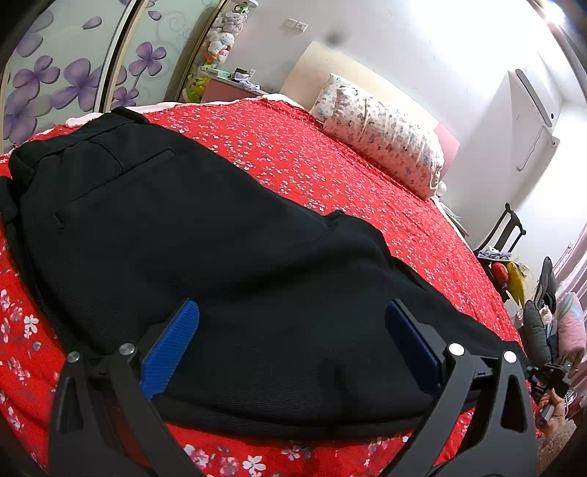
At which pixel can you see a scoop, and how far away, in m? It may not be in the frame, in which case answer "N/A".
N/A
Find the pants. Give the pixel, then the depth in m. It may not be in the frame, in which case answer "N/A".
(206,234), 0.144m
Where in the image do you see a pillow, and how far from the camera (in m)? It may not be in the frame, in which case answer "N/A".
(385,135), 0.945m
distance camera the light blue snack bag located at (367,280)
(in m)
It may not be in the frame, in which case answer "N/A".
N/A
